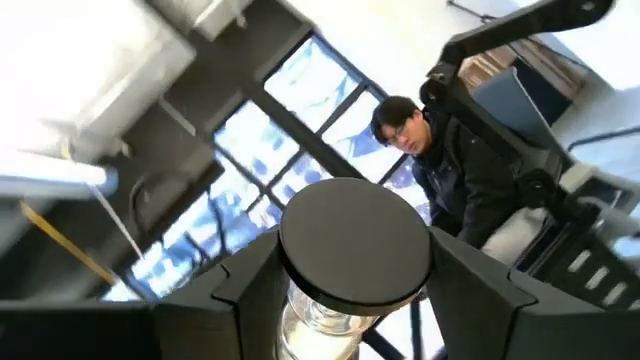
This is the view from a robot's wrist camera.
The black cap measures 1.7 in across.
